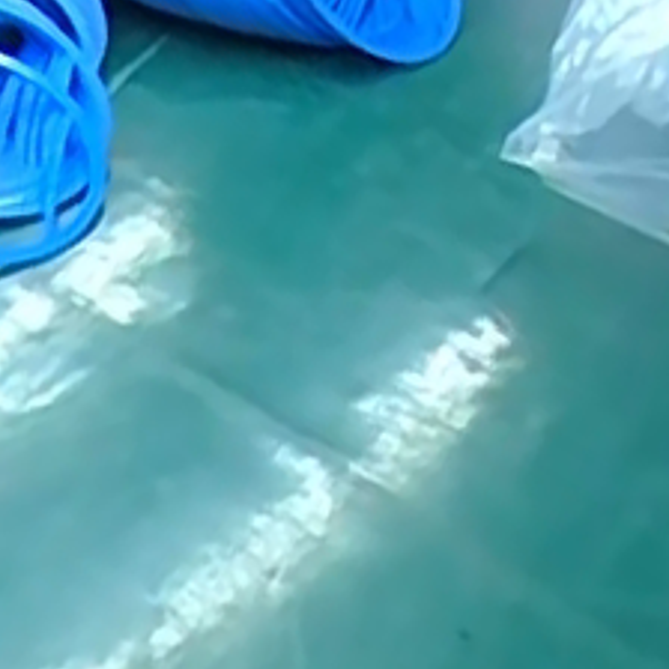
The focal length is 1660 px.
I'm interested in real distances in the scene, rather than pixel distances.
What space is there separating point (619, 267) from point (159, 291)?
15.8cm

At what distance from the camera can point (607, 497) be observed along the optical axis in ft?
1.635

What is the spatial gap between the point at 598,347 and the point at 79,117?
20.4 cm

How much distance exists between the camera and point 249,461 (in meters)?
0.496

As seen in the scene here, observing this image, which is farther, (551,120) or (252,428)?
(551,120)

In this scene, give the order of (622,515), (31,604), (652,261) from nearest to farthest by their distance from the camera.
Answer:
(31,604) < (622,515) < (652,261)

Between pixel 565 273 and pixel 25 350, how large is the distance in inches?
7.23

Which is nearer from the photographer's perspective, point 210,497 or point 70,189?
point 210,497

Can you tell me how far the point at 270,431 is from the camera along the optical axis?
506mm

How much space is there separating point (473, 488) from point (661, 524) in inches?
2.19

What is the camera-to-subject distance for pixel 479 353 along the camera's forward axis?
0.540 m

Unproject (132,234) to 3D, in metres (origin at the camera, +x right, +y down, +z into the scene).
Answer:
(-0.069, -0.034, 0.573)

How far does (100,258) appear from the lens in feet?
1.845

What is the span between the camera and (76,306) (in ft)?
1.773

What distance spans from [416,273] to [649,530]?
13.4cm

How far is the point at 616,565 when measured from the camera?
0.473 metres

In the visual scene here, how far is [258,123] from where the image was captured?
25.18 inches

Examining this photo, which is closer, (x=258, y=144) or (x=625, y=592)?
(x=625, y=592)

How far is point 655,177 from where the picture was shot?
594 mm

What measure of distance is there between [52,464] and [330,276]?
127 mm

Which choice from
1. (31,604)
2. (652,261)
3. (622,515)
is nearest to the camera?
(31,604)

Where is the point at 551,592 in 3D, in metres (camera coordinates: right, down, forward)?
(0.059, 0.070, 0.462)

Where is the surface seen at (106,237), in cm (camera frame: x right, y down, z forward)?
(-7.8, -3.3, 57.1)
